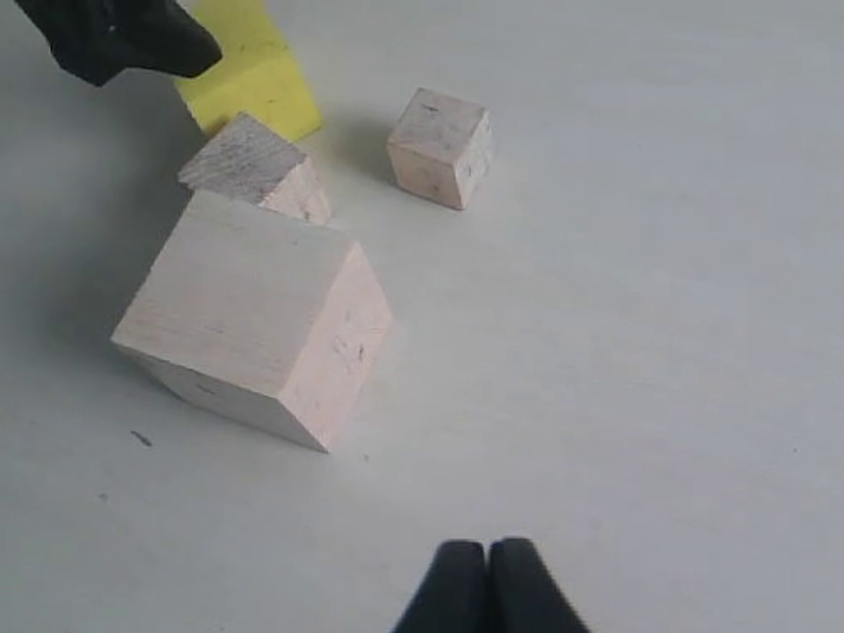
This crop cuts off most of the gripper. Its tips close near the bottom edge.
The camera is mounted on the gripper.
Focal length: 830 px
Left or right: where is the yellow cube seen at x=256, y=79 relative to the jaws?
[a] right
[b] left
[b] left
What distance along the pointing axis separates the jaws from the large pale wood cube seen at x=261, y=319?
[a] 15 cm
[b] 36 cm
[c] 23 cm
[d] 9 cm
[c] 23 cm
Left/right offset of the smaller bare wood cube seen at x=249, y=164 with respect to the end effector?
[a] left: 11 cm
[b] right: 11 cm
[a] left: 11 cm
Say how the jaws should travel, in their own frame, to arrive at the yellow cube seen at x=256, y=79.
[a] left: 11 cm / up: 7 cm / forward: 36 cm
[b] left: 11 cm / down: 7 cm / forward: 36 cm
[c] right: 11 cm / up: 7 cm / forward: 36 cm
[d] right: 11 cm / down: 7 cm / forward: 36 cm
[a] left: 11 cm / up: 7 cm / forward: 36 cm
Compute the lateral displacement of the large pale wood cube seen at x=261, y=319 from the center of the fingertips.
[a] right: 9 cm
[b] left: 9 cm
[b] left: 9 cm
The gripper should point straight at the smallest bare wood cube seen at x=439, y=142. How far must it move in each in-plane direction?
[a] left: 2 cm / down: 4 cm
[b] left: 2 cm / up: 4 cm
[b] left: 2 cm / up: 4 cm
